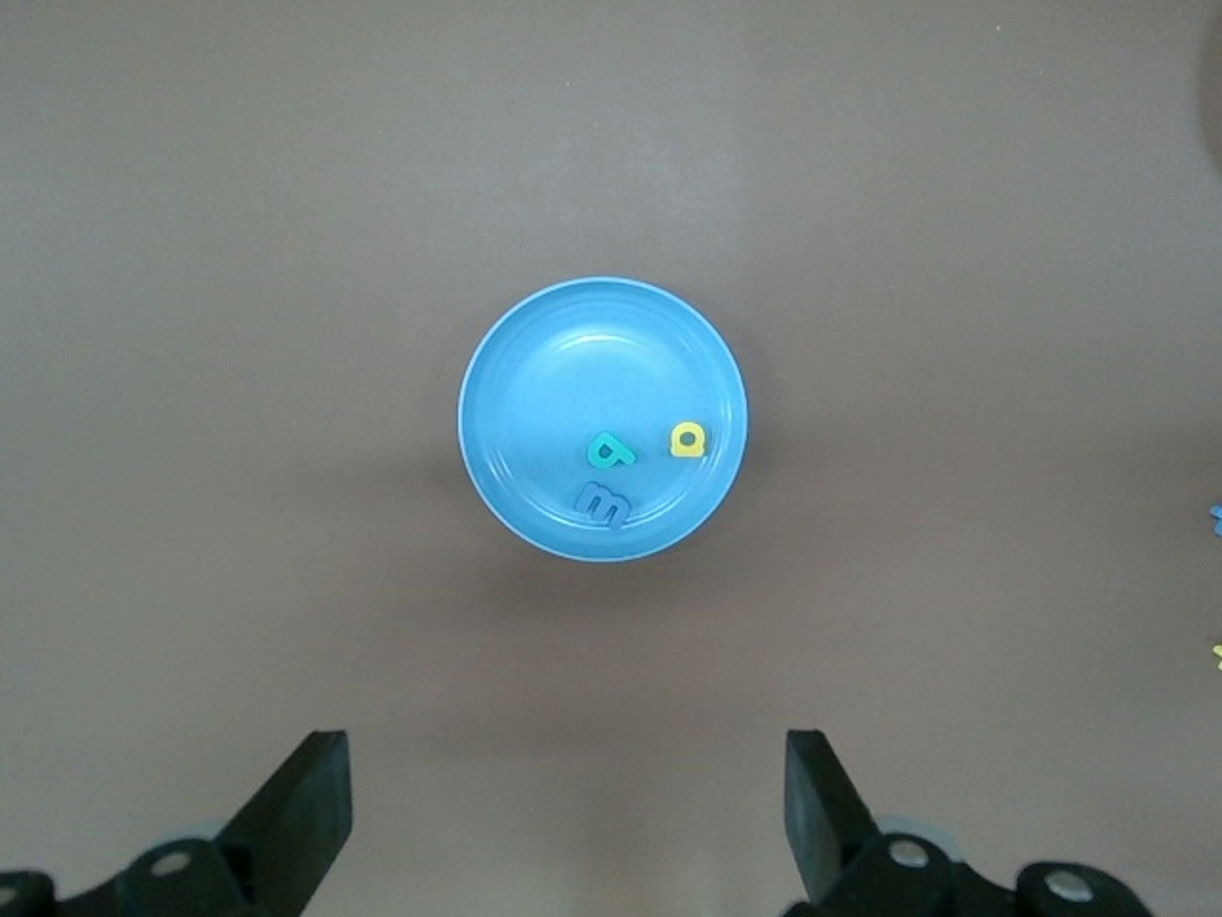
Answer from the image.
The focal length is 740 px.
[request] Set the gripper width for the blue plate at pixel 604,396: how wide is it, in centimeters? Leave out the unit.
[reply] 19.6
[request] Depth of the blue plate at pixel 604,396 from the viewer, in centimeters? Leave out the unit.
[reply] 52.5
